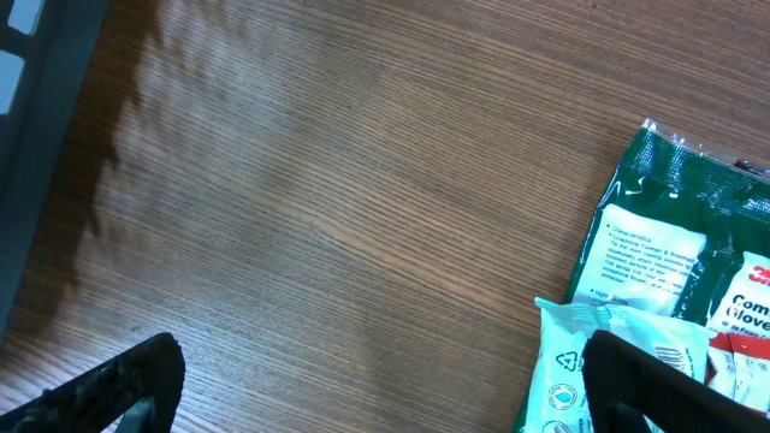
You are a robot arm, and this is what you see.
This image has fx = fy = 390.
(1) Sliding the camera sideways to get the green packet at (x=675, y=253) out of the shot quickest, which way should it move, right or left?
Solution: left
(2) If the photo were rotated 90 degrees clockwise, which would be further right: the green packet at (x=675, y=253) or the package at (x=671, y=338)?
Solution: the green packet
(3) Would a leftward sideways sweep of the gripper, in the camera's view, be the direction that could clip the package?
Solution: no
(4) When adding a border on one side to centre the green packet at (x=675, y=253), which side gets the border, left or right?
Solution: right
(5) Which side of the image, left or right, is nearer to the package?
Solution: right
